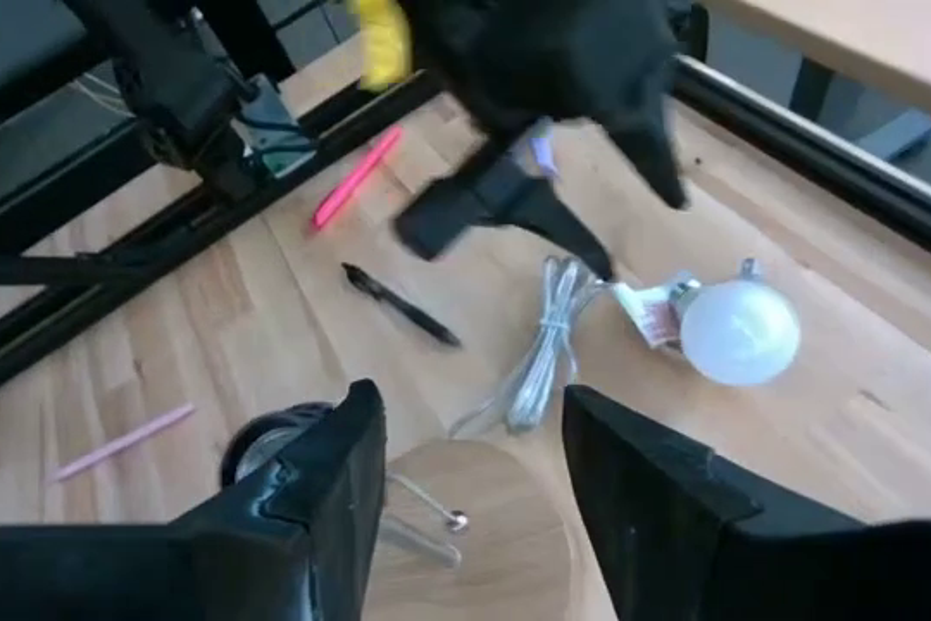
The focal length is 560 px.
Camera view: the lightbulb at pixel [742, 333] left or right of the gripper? Right.
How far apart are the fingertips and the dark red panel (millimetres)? I'd need a view that shows the dark red panel, and this one doesn't.
